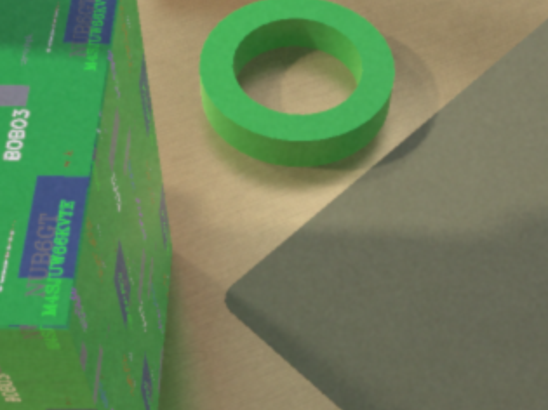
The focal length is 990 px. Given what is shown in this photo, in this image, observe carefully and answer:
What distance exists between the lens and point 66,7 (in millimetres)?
344

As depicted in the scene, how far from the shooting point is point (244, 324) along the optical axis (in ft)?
1.670

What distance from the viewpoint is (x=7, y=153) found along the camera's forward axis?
1.010ft

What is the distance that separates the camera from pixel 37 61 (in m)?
0.330

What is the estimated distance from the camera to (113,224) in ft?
1.131

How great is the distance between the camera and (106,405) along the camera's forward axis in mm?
337
